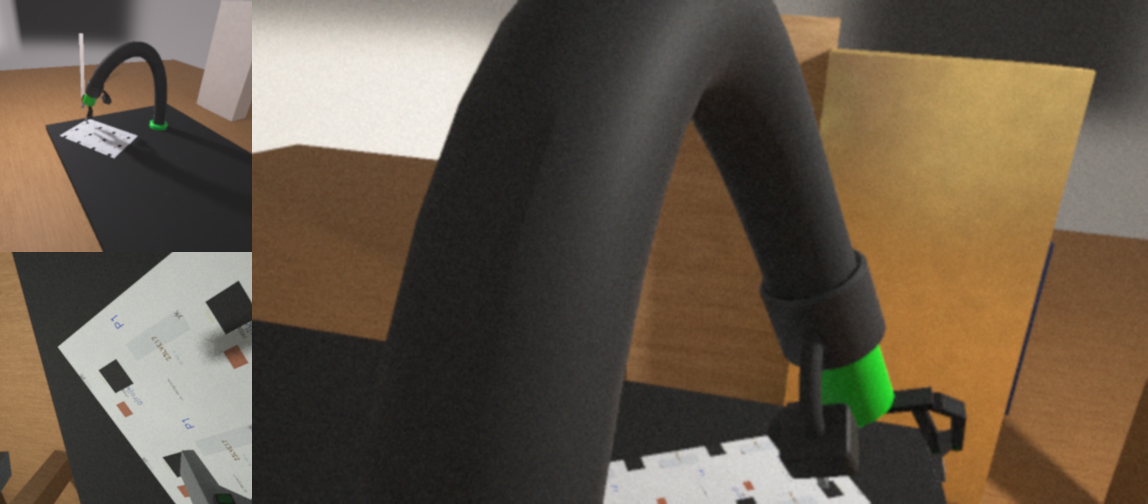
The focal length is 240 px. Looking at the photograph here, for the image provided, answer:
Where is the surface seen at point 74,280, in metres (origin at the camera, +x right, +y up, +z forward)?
(-0.032, 0.060, 0.144)

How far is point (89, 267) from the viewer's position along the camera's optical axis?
13.7cm

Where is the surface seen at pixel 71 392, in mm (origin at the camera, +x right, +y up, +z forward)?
(-43, -11, 185)

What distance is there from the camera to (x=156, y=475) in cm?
19.3

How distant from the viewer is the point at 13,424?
163.5 cm

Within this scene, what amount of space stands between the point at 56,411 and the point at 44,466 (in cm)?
142.8

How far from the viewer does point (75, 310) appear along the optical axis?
15.3cm

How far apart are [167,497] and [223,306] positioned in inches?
6.15

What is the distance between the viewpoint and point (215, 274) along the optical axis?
0.118m

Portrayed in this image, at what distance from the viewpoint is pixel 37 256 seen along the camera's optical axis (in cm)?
14.5

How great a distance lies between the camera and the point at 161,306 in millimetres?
133

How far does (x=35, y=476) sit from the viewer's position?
1.392 meters

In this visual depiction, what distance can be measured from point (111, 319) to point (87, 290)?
0.92 inches

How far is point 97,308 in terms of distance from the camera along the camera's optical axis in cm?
14.7

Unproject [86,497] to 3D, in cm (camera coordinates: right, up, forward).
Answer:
(-4.0, -12.0, 24.0)
